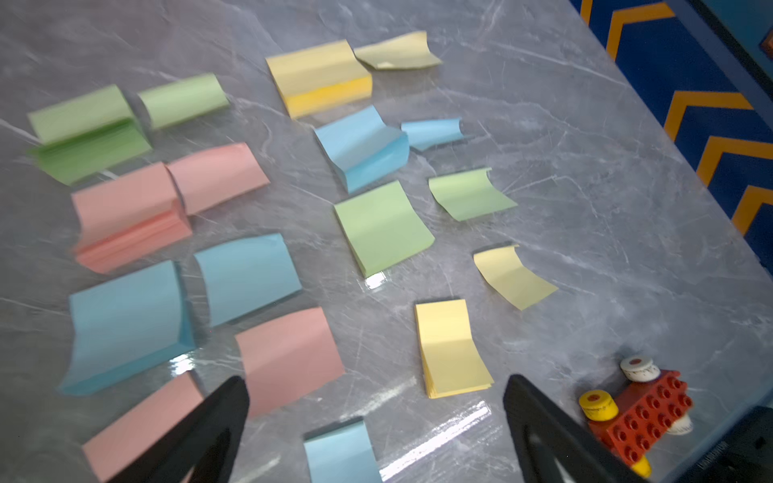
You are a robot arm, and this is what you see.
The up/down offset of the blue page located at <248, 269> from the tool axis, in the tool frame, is 48 mm down.
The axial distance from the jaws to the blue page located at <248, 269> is 147 mm.
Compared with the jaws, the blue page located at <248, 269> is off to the left.
